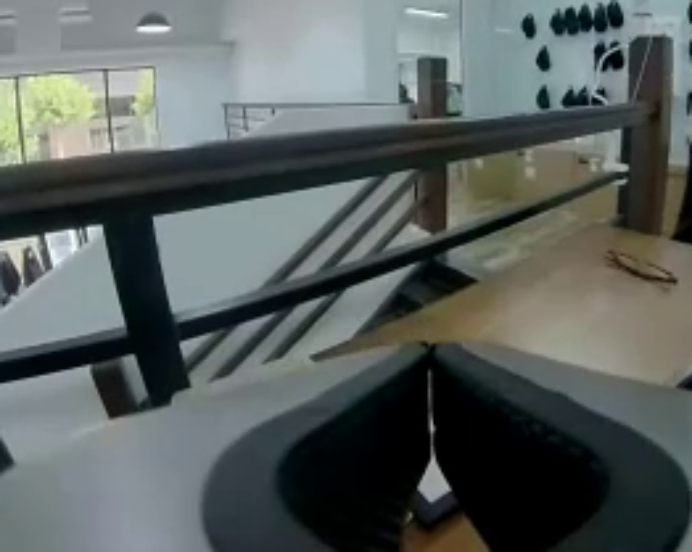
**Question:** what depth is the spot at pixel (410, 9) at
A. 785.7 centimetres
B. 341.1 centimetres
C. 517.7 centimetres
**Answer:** B

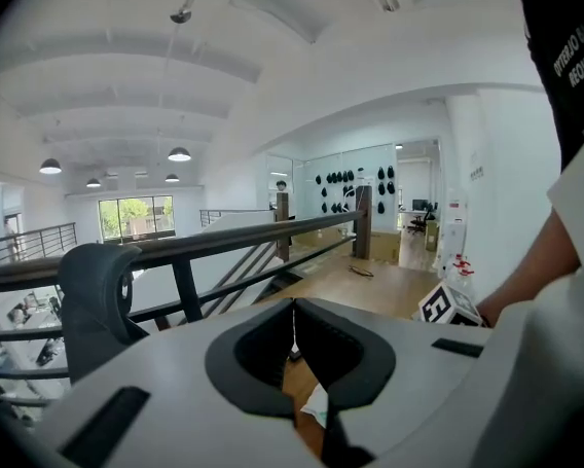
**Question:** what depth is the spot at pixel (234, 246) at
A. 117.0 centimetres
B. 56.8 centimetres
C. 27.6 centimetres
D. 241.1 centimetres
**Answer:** B

